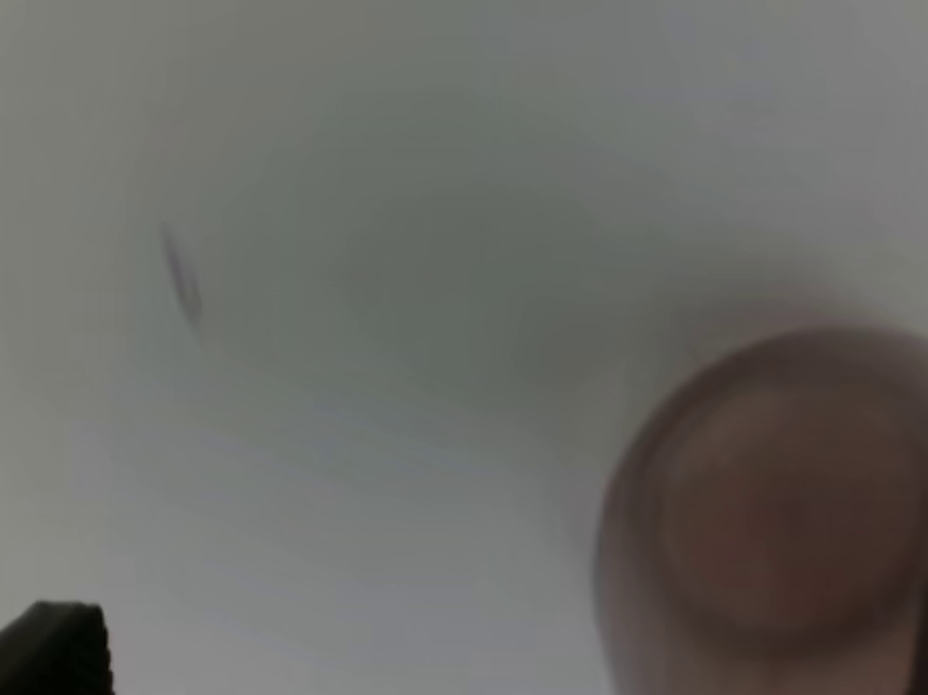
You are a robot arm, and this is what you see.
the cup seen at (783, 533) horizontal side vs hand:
Right.
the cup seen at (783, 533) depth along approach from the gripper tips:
0.05 m.
